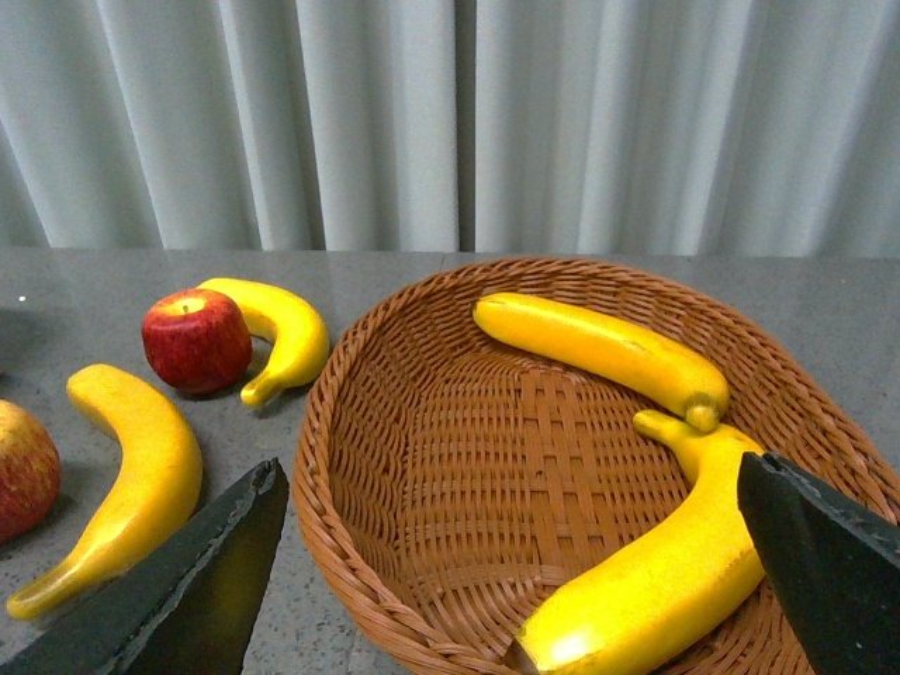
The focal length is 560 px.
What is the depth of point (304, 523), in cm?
21.1
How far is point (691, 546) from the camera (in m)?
0.215
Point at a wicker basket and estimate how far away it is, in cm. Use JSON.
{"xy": [470, 470], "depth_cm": 30.9}
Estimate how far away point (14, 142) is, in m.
0.596
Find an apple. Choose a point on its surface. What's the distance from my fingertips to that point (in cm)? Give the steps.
Where the fingertips would meet: pixel (494, 470), depth ≈ 10.0 cm
Apple: pixel (198, 343), depth ≈ 36.3 cm
Ahead = object depth - fingertip depth = 36.3 - 10.0 = 26.3 cm
Right of the fingertips ≈ -17.2 cm
Down from the fingertips ≈ -2.3 cm
Straight-line distance = √(ahead² + right² + down²) = √(26.3² + (-17.2)² + (-2.3)²) = 31.5 cm
